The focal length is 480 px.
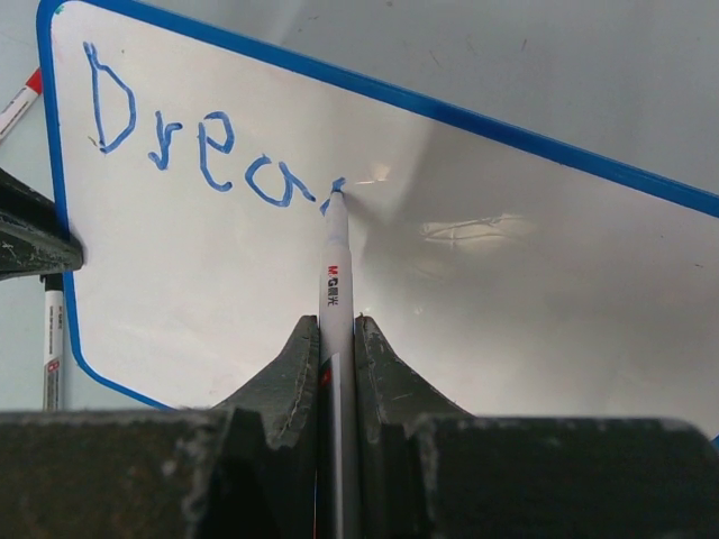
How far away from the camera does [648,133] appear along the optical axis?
0.346m

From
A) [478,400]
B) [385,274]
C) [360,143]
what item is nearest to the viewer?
[360,143]

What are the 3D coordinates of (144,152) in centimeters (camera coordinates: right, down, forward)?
(-8.7, -4.8, 19.2)

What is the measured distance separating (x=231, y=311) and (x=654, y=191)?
0.175 metres

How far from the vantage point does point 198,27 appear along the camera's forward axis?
163 mm

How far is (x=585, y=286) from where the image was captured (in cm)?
17.7

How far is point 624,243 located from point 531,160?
4.3 cm

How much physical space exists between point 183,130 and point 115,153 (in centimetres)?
3.6

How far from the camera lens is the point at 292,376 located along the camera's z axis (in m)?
0.095

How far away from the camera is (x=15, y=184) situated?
8.28 inches

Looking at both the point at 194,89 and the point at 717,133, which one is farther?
the point at 717,133

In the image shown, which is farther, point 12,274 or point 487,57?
point 487,57

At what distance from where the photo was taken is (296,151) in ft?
0.581

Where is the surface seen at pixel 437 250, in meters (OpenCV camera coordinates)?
(0.030, -0.007, 0.186)

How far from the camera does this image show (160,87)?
0.177m

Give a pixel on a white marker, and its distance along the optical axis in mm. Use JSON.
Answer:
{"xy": [336, 270], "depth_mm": 148}

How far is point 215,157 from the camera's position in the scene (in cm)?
18.6

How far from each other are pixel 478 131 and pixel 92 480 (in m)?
0.152
